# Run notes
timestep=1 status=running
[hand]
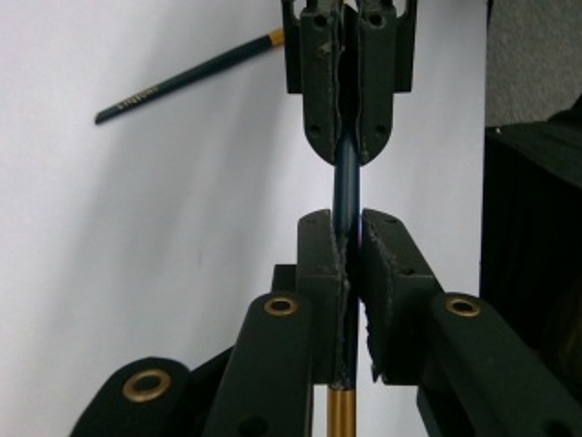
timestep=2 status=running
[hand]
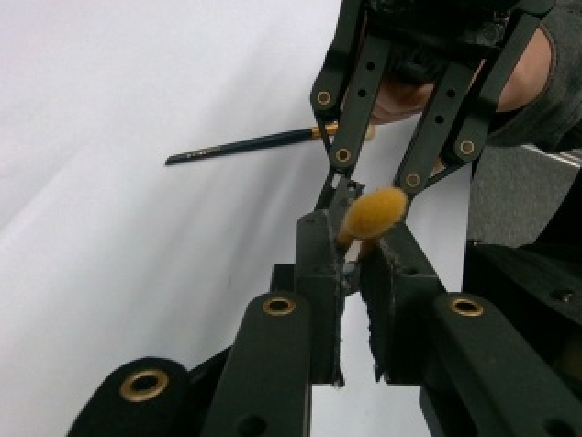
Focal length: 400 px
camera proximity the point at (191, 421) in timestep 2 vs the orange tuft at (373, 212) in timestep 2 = the point at (191, 421) in timestep 2
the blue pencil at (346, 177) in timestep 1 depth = 9 cm
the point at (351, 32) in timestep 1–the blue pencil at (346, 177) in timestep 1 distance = 4 cm
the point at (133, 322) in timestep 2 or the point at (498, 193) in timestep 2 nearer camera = the point at (133, 322) in timestep 2
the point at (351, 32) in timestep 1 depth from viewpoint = 10 cm
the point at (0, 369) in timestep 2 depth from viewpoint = 20 cm
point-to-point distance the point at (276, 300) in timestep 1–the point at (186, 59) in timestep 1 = 21 cm
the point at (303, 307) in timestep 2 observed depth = 7 cm
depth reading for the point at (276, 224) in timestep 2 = 26 cm
